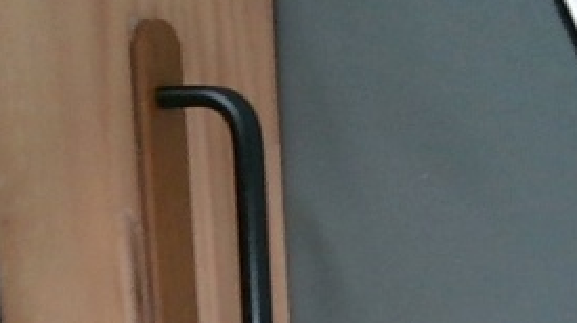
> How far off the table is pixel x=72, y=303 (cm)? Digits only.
19.3
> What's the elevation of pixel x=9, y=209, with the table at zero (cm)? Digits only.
21.5
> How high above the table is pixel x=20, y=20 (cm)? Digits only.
20.3
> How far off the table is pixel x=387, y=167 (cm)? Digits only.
0.0
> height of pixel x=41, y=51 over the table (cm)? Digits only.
19.5
